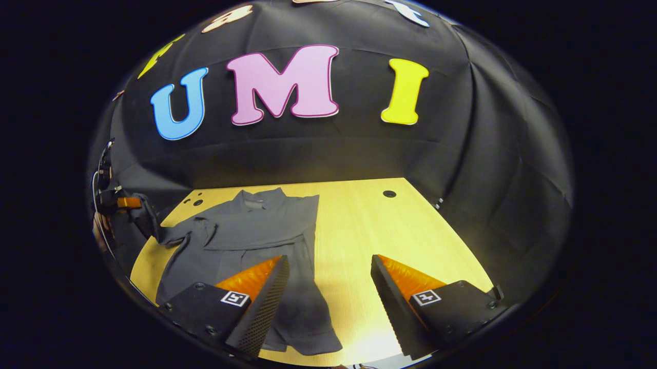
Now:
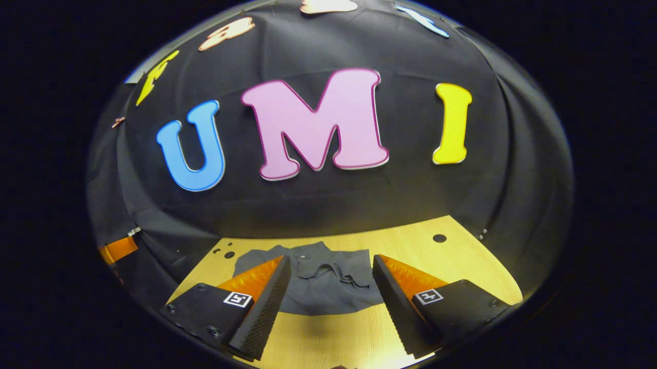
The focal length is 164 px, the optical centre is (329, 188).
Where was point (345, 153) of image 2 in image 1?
[301, 105]
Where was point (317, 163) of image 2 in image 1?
[277, 112]
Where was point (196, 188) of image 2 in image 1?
[176, 137]
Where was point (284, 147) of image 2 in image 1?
[253, 100]
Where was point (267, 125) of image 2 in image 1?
[242, 84]
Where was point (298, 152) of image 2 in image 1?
[263, 103]
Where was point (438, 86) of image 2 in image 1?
[392, 60]
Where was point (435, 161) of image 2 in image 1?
[384, 119]
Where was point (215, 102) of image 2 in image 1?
[205, 69]
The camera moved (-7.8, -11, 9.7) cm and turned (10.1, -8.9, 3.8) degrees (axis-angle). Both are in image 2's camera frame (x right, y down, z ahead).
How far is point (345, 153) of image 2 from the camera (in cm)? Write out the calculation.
In image 1: (301, 105)
Lens distortion: too large to triangulate
Estimated depth ≈ 45.8 cm
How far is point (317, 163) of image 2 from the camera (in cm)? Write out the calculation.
In image 1: (277, 112)
Lens distortion: too large to triangulate
Estimated depth ≈ 47.1 cm
